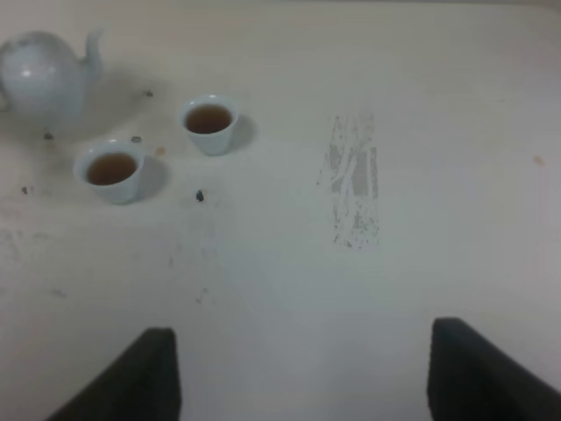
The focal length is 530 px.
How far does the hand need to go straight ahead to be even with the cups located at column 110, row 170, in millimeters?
355mm

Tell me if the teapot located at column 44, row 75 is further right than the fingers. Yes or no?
no

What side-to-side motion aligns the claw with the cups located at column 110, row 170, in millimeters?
144mm left

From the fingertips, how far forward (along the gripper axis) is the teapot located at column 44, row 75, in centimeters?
33.8cm

